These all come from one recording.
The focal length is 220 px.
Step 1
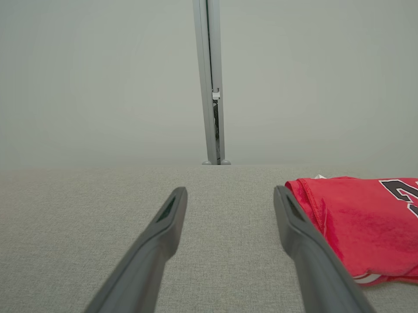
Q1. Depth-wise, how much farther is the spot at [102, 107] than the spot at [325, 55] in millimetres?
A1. 163 mm

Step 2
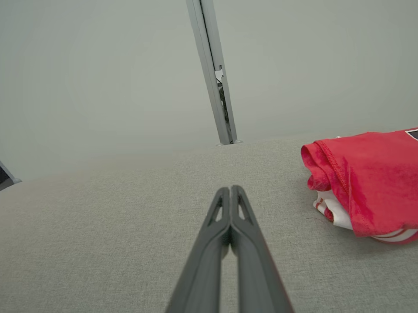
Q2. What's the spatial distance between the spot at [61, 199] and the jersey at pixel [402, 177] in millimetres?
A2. 570 mm

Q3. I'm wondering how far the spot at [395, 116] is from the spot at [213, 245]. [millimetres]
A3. 909 mm

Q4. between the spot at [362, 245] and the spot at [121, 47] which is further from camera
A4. the spot at [121, 47]

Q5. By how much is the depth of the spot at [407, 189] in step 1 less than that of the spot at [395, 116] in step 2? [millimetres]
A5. 410 mm

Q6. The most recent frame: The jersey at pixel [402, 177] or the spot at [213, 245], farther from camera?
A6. the jersey at pixel [402, 177]

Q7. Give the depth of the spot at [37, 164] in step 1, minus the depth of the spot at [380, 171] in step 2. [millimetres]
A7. 736 mm

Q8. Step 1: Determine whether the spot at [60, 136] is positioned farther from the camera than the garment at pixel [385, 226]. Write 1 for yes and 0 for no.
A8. 1

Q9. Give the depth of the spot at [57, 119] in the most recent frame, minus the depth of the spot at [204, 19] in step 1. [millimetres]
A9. 208 mm

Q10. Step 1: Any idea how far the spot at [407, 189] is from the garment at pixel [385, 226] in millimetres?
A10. 99 mm

